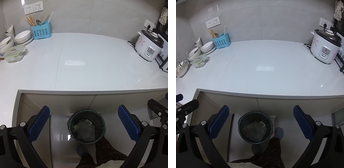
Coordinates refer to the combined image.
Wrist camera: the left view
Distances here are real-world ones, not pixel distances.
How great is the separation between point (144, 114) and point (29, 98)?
1.707m

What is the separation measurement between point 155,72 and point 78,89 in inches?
26.06

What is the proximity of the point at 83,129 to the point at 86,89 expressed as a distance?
0.494m

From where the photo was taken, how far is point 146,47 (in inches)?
19.51

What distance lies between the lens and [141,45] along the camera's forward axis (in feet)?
1.744

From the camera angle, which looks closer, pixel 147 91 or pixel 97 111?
pixel 147 91

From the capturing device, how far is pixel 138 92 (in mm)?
489

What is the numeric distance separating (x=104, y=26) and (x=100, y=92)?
581mm

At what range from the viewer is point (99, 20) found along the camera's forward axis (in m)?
0.549

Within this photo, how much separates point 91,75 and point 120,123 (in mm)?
1062

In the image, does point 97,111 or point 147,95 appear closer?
point 147,95

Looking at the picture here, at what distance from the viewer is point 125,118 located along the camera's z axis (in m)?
0.087

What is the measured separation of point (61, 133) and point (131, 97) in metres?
0.928

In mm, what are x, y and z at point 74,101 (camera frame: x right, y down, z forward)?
(-59, 111, 537)

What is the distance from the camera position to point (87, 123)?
0.771 meters

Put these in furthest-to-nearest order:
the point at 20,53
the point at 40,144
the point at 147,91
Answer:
the point at 40,144
the point at 147,91
the point at 20,53

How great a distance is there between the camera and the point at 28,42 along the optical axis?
51.6 centimetres

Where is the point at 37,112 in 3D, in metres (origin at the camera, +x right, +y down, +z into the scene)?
(-0.396, 0.244, 0.621)

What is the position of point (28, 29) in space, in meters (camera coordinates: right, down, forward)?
(-0.494, -0.487, 0.522)

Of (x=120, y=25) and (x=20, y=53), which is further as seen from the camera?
(x=120, y=25)

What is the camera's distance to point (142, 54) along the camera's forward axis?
0.558 meters

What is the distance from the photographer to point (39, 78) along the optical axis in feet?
1.255

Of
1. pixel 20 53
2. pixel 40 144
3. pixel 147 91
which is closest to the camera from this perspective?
pixel 20 53
